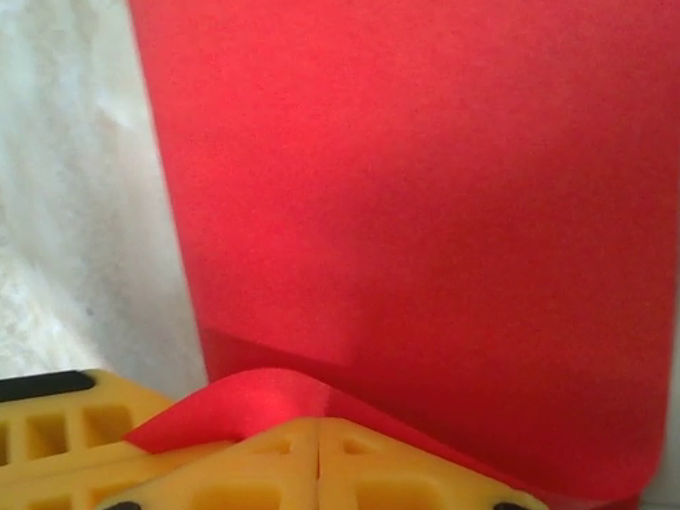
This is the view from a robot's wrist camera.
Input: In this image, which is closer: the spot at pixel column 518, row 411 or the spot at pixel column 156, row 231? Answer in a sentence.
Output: Pretty sure it's the spot at pixel column 518, row 411.
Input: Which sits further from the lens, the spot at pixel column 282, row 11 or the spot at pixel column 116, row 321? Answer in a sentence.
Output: I think the spot at pixel column 116, row 321.
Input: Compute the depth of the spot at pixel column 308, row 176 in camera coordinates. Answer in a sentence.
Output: The depth is 8.7 cm.
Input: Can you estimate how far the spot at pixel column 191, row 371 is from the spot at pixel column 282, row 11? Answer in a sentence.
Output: I get 9.2 cm.
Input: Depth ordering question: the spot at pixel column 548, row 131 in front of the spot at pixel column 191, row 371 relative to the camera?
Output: Yes
